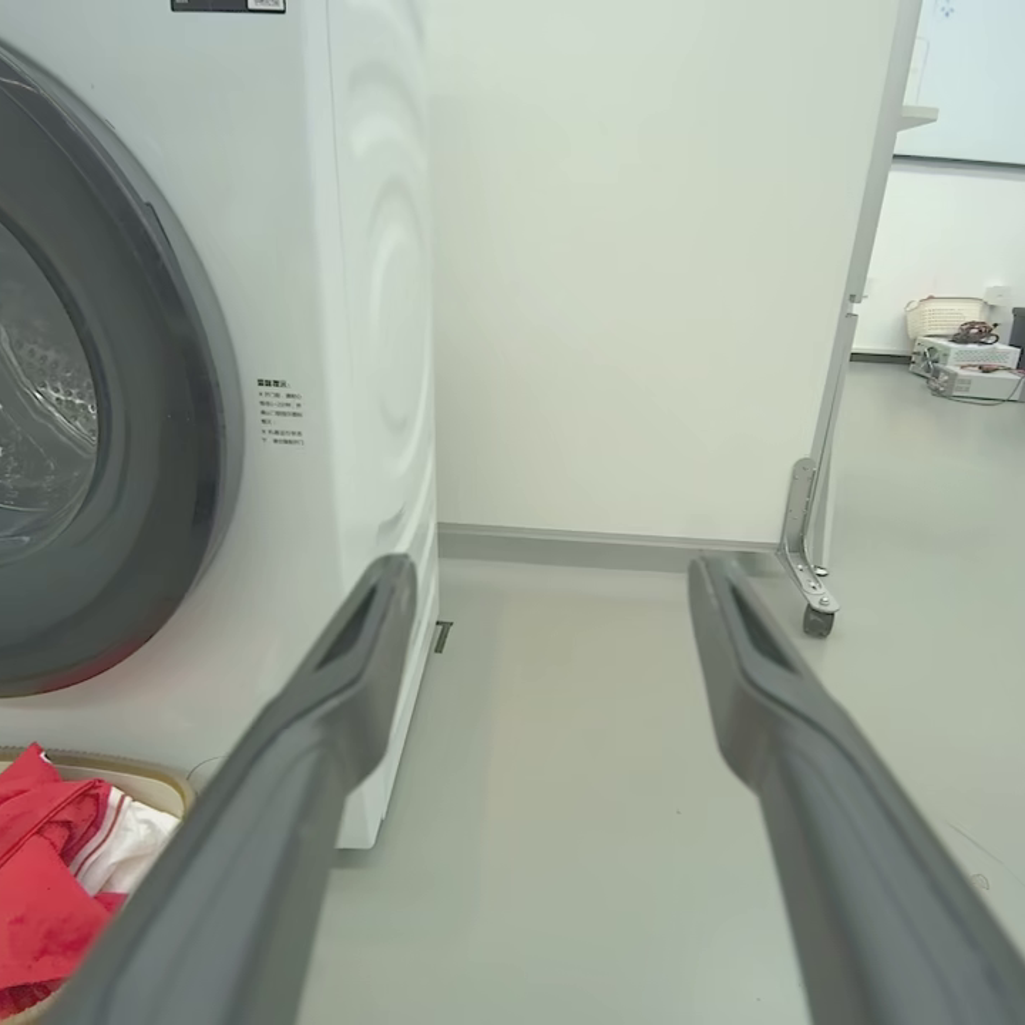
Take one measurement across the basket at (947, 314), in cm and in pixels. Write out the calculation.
Physical size ≈ 34.6 cm
Edges: (906, 320), (987, 310)
Size in the image = √((987 − 906)² + (320 − 310)²) = 82 px
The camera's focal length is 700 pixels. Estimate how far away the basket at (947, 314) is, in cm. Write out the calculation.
Distance from the camera = focal length × physical size ÷ size in the image = 700 × 34.6 ÷ 82 = 295.4 cm
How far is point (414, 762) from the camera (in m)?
0.785
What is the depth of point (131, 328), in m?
0.403
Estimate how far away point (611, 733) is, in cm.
84.4
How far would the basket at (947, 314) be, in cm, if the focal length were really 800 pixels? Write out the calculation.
Distance from the camera = focal length × physical size ÷ size in the image = 800 × 34.6 ÷ 82 = 337.6 cm
